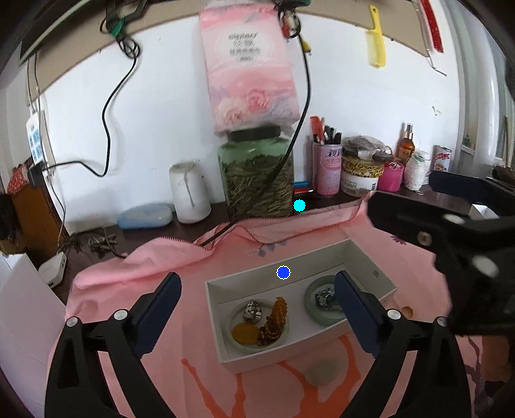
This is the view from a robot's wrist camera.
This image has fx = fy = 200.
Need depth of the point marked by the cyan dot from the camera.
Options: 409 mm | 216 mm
409 mm
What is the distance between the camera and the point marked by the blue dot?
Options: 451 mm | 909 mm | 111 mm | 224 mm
224 mm
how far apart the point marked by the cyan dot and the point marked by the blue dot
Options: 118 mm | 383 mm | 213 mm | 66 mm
213 mm
